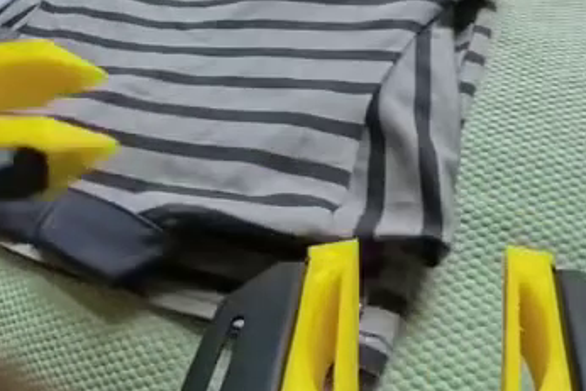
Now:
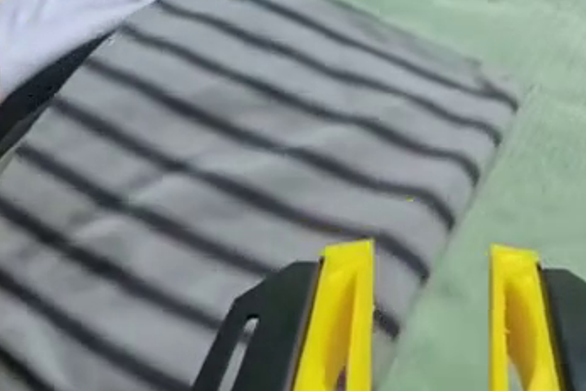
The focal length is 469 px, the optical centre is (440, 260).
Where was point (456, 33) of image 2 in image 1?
out of view
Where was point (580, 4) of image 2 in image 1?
out of view
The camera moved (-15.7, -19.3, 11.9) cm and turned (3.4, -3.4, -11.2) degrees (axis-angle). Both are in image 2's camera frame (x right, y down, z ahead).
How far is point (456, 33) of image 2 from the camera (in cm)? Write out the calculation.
Same point in image 1: out of view, so can't triangulate
Depth ≈ 33.6 cm
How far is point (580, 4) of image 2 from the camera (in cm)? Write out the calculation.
Same point in image 1: out of view, so can't triangulate
Depth ≈ 38.6 cm
